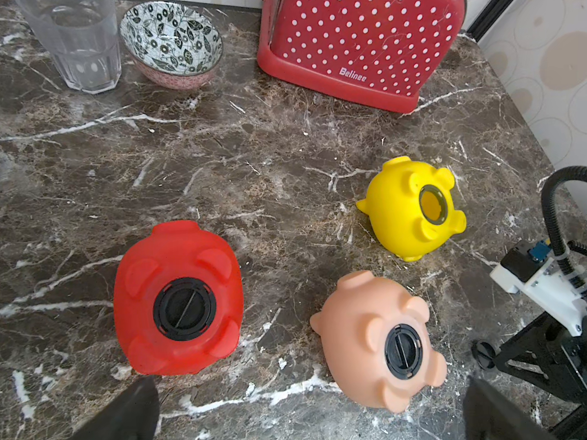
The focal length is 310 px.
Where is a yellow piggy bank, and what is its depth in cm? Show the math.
Position in the image: (416, 219)
Endpoints: (373, 228), (454, 178)
Apparent span = √((454 − 373)² + (228 − 178)²) = 95 px
Real span ≈ 11.1 cm
Depth = focal length × real span / apparent span = 310 × 11.1 / 95 = 36.2 cm
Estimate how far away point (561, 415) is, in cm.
41.9
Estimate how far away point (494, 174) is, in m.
0.575
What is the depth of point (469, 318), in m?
0.430
